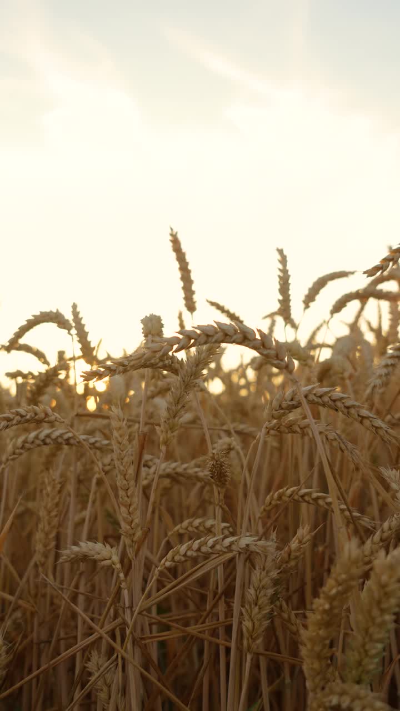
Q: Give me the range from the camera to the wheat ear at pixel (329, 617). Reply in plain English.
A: Looks like 39.6 cm.
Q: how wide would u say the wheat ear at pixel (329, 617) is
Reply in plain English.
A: It's about 1.5 cm across.
